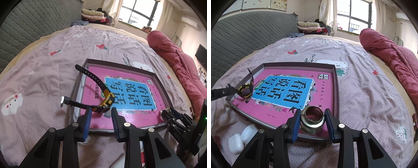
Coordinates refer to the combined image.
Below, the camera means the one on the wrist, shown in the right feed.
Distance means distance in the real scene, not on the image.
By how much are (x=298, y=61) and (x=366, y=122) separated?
1.172 ft

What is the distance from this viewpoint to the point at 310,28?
137.4 cm

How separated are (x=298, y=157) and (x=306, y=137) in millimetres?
54

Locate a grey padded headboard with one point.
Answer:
(243, 32)

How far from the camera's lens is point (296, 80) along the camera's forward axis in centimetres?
23.0

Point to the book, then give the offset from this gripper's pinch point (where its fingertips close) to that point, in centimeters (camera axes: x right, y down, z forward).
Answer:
(283, 90), offset (-8.0, -3.6, 6.7)

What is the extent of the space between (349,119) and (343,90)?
0.089m

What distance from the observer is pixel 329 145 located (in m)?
0.101

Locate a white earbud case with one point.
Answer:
(235,143)

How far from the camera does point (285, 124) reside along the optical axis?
0.246 ft

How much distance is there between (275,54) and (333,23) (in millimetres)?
2472

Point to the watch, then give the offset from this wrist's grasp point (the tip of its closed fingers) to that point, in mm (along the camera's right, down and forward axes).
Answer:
[245,90], offset (-186, -36, 26)

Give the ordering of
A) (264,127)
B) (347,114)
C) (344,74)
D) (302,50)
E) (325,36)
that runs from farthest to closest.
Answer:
(325,36) → (302,50) → (344,74) → (347,114) → (264,127)

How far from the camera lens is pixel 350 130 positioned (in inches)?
2.55

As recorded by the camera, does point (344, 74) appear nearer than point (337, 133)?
No

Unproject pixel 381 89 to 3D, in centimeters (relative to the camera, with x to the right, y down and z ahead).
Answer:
(25.1, -0.4, 21.3)

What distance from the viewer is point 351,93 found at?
0.644ft

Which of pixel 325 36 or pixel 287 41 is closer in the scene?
pixel 287 41

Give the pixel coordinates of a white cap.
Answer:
[249, 133]

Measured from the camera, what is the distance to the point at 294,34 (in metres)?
1.128

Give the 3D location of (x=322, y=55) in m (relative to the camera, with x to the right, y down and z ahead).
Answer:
(0.049, -0.195, 0.412)

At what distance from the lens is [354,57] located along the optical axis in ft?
1.353

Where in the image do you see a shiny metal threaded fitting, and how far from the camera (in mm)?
(312, 128), 99 mm
